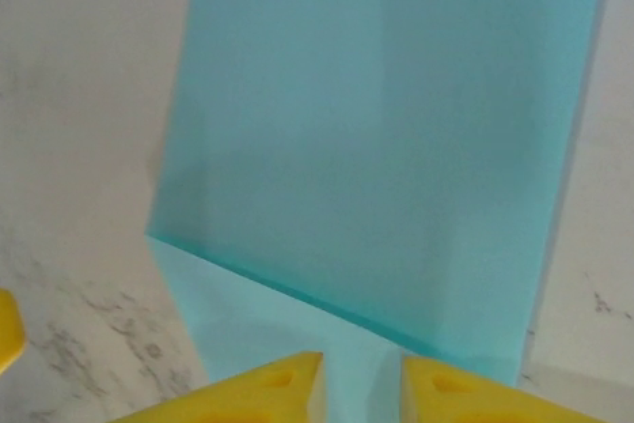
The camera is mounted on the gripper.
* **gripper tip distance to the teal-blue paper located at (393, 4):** 7.4 cm.
